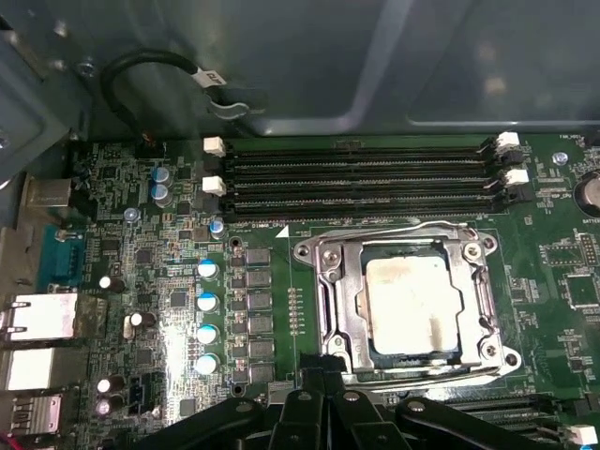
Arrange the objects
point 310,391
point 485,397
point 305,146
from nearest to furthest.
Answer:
point 310,391, point 485,397, point 305,146

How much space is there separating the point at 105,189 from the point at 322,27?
0.13 meters

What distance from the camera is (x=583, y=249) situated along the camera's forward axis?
192 mm

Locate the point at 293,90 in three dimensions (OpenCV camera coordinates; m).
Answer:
(-0.002, -0.064, 0.170)

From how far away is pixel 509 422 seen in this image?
0.16 m

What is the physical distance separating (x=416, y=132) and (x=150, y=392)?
0.18m

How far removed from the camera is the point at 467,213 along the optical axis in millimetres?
192

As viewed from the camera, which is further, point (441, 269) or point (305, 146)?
point (305, 146)

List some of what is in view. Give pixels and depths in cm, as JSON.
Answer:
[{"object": "motherboard", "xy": [170, 282], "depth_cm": 17.4}, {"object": "cpu", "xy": [408, 304], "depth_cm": 17.0}]

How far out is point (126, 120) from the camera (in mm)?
164

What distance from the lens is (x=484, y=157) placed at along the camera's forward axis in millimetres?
197

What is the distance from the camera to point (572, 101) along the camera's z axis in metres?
0.19

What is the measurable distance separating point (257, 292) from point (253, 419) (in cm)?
7.9

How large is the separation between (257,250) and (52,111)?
0.10 m

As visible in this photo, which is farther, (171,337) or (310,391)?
(171,337)

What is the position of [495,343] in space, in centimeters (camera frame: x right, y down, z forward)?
(9.1, 5.2, 17.1)

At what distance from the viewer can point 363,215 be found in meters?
0.19

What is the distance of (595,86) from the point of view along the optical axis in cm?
17.5
